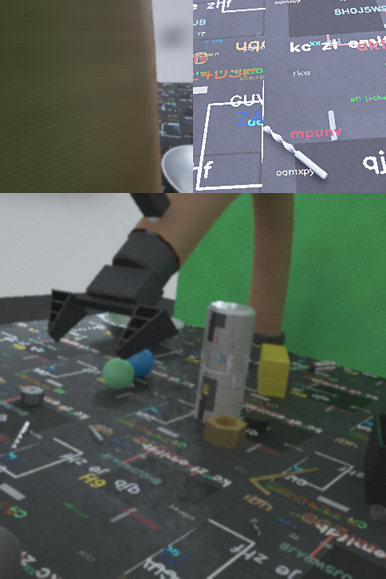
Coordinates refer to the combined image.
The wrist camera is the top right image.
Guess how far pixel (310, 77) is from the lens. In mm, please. 316
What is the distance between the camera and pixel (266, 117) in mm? 292
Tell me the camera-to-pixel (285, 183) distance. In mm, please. 254
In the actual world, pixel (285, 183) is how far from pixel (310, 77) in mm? 95
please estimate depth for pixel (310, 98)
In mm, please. 302
